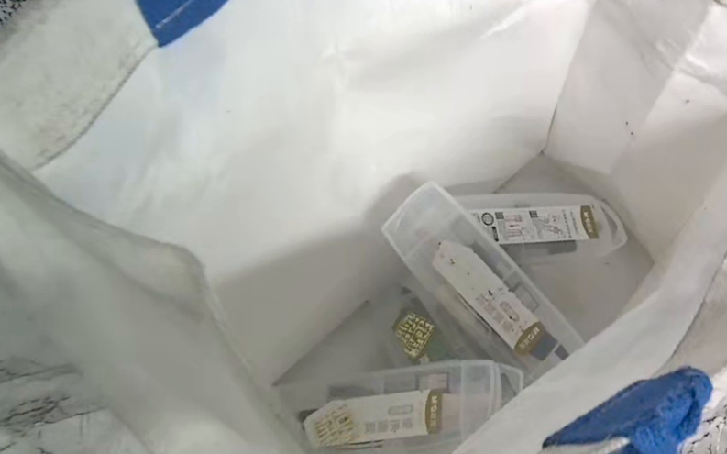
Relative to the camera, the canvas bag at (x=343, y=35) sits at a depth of 30.7 cm.
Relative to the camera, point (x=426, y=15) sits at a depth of 31.0 cm.
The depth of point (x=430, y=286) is 34.3 cm.
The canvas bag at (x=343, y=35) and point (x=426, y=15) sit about 4.0 cm from each other.
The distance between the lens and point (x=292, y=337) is 36.4 cm.
